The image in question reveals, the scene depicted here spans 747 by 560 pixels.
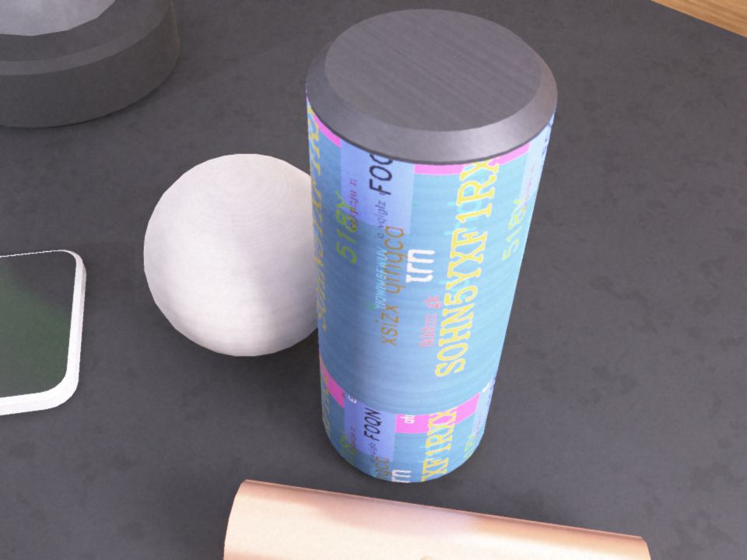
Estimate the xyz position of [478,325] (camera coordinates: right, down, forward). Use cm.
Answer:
(2.5, 1.1, 19.8)

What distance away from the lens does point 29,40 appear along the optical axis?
13.90 inches

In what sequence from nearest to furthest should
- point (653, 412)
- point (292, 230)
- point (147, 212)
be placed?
point (292, 230) → point (653, 412) → point (147, 212)

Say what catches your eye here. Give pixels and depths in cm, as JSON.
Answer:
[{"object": "can", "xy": [419, 229], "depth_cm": 16.9}]

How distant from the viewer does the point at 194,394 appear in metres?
0.274

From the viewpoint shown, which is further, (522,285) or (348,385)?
(522,285)

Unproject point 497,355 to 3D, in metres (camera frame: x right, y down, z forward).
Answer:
(0.034, 0.020, 0.222)

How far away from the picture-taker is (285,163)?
0.862 feet

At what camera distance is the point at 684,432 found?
0.268 metres

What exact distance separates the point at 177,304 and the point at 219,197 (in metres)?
0.035

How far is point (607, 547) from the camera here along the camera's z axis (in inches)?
8.41

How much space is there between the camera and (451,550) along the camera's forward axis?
21.1cm

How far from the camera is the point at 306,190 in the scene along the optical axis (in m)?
0.254

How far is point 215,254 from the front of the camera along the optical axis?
0.238m

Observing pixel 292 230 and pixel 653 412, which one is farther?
pixel 653 412

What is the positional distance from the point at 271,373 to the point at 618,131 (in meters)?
0.202

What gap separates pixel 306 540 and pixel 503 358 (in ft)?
0.342
